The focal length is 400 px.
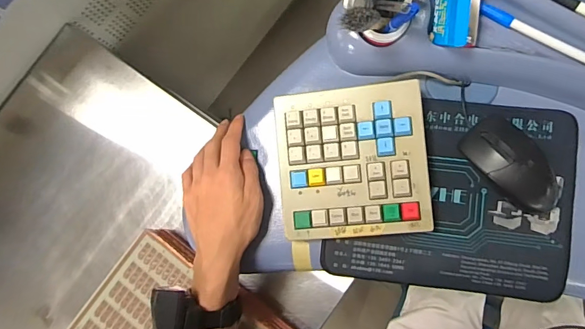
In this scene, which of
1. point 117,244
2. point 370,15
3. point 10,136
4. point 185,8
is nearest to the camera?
point 370,15

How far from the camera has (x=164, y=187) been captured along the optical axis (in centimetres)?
61.1

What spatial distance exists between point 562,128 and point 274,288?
0.414 metres

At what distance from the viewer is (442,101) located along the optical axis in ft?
1.410

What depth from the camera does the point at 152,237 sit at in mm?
541

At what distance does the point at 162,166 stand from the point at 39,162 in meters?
0.197

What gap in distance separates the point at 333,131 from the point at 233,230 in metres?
0.147

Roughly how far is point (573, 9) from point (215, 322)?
461 millimetres

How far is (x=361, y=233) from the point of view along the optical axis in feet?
1.357

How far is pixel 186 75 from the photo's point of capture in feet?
3.336

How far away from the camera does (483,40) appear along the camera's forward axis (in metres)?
0.393

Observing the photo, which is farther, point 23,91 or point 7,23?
point 23,91

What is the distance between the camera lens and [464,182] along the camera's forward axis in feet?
1.360

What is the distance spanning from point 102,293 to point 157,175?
0.172m

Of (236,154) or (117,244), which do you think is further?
(117,244)

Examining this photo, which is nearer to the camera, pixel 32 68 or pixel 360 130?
pixel 360 130

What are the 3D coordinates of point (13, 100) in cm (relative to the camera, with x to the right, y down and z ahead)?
(-44.1, -10.2, 69.5)

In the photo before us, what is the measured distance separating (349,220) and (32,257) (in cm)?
49.4

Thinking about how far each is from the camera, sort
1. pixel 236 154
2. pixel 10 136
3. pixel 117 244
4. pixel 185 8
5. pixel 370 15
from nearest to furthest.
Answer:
pixel 370 15, pixel 236 154, pixel 117 244, pixel 10 136, pixel 185 8

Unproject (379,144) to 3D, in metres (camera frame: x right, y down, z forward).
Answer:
(0.090, -0.020, 0.408)

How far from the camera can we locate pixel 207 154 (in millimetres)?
462

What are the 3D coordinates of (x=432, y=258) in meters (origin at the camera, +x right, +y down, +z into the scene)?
(0.149, 0.100, 0.414)

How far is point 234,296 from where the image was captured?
0.446 metres
